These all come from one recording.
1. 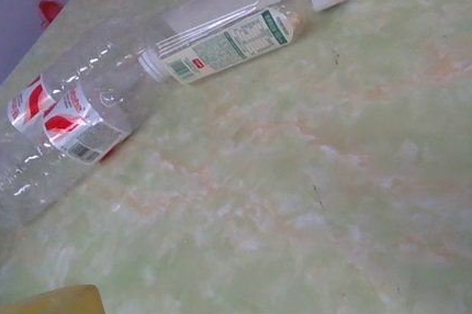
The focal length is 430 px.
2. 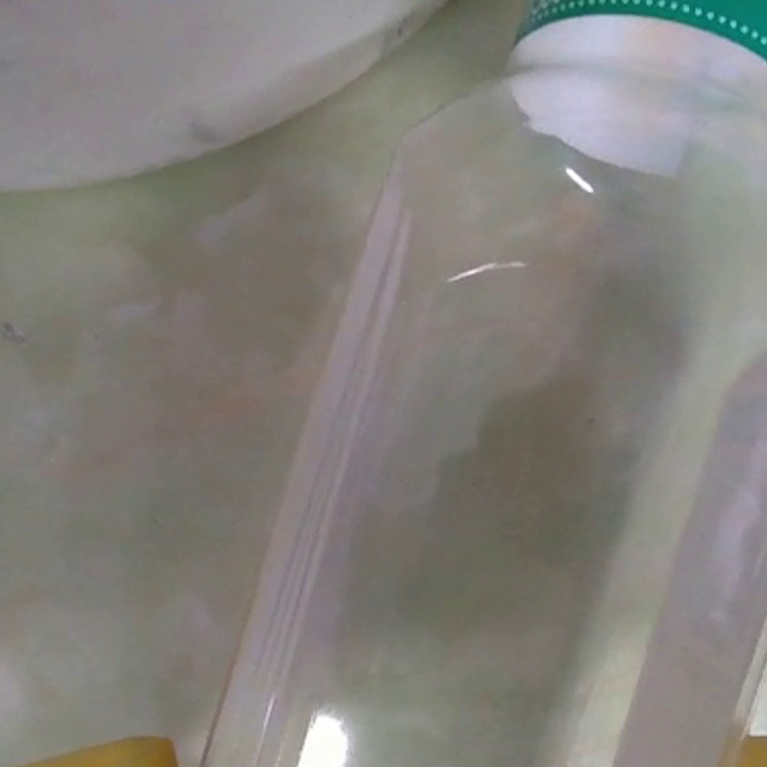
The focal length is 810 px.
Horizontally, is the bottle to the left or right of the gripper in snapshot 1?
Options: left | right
left
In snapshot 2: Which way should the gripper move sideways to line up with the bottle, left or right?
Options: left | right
right
